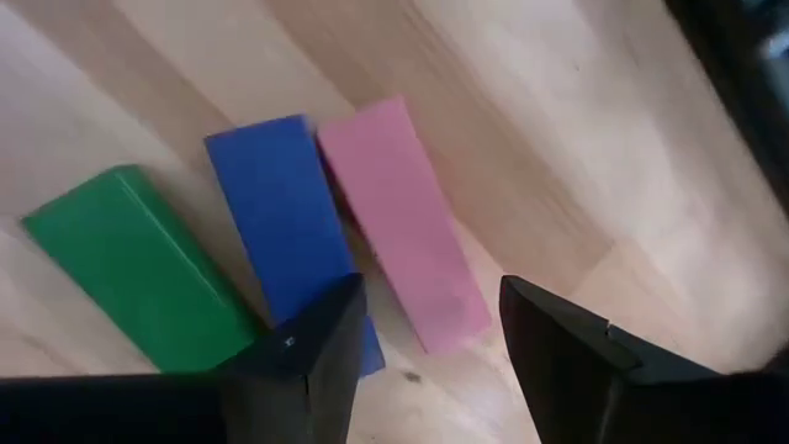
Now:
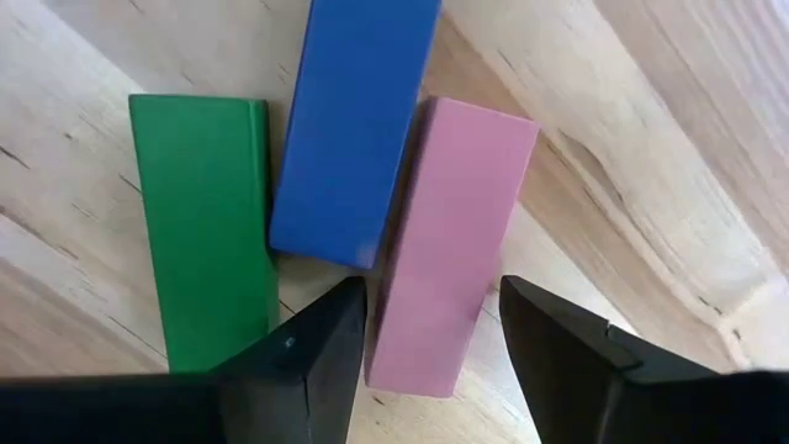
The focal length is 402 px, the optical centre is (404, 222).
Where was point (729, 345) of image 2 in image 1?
[500, 369]
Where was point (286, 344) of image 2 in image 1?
on the gripper
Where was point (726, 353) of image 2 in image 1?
[499, 376]
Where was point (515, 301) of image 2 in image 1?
on the gripper
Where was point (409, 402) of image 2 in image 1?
hidden
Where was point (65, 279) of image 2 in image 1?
out of view
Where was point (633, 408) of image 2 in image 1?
on the gripper
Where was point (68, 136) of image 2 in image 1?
out of view
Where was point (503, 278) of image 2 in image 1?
on the gripper
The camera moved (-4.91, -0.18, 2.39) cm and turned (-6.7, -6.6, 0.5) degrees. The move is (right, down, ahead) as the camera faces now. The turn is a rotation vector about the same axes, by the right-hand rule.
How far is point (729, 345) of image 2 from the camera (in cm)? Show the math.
Match in image 1: (500, 369)
Lens distortion: small
Corrected for the turn = (500, 369) rotated by (6.7, 6.6, -0.5) degrees = (547, 321)
Parallax in x = 547 − 729 = -182 px
Pixels from centre = 547 − 404 = 143 px
Depth = (focal length × move right − pixels from centre × move ahead) / parallax = (402 × (-4.91) − 143 × 2.39) / (-182) = (-1973.82 − 341.77) / (-182) = -2315.59 / (-182) = 12.7 cm
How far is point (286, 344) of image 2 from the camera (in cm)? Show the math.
Match in image 1: it moves with the camera, so can't triangulate
Estimated depth ≈ 6.6 cm
